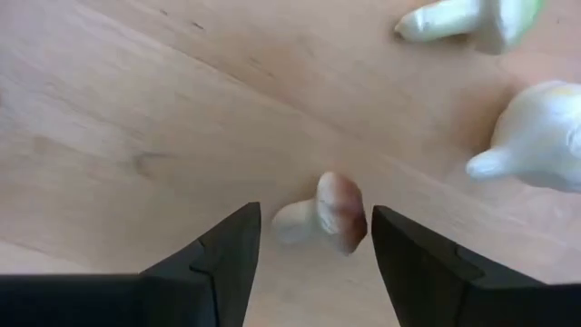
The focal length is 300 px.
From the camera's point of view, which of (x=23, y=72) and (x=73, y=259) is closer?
(x=23, y=72)

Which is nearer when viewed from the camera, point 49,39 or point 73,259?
point 49,39

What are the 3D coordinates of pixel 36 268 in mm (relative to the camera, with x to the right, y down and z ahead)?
(-101, 41, 116)

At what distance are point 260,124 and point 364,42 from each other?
0.04m

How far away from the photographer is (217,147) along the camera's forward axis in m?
0.11

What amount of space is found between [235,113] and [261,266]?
6.5 cm

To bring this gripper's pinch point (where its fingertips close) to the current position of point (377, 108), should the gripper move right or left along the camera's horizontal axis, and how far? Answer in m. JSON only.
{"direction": "right", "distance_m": 0.020}

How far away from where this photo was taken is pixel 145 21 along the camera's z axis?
9.1 centimetres

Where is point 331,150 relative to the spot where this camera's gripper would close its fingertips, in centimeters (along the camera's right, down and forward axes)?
(0.4, -2.4, 0.1)

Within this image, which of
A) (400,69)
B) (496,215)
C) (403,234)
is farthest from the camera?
(496,215)

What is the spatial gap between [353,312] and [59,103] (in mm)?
145

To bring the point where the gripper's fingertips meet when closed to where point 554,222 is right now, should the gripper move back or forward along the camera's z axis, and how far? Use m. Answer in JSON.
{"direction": "forward", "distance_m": 0.022}

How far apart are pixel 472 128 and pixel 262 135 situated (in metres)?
0.08

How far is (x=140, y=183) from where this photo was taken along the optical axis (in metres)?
0.11

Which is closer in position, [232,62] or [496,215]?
[232,62]

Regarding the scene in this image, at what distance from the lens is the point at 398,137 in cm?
11.1

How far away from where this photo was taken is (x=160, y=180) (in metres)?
0.11

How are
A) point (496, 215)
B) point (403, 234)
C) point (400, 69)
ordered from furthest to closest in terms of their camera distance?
point (496, 215) → point (400, 69) → point (403, 234)

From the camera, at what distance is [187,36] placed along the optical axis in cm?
9.3

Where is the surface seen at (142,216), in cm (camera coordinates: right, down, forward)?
(-5.7, 2.0, 11.2)

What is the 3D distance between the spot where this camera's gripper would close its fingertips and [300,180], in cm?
1.5

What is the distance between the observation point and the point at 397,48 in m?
0.10

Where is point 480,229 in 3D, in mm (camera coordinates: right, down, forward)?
(83, 28, 128)

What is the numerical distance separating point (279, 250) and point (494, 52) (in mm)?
104

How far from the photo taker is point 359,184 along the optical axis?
0.381ft

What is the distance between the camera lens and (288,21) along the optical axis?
94 millimetres

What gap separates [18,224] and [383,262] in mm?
133
